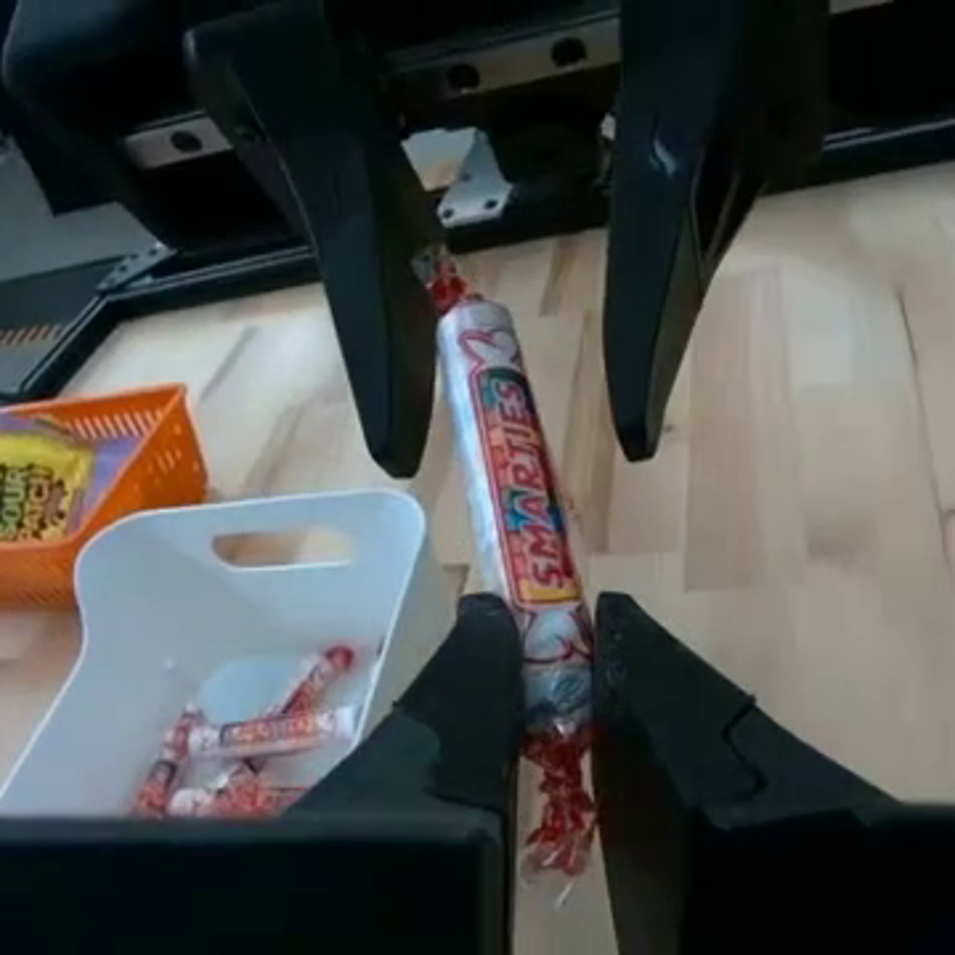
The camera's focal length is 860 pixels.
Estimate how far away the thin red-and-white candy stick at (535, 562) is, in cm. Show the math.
Actual size ≈ 1.2 cm
Opposite edges: (479, 572), (570, 557)
Apparent size = √((570 − 479)² + (572 − 557)²) = 92 px
Depth = focal length × actual size / apparent size = 860 × 1.2 / 92 = 11.2 cm
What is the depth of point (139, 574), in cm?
31.6
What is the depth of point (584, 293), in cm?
49.0
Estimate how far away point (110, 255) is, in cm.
347.9
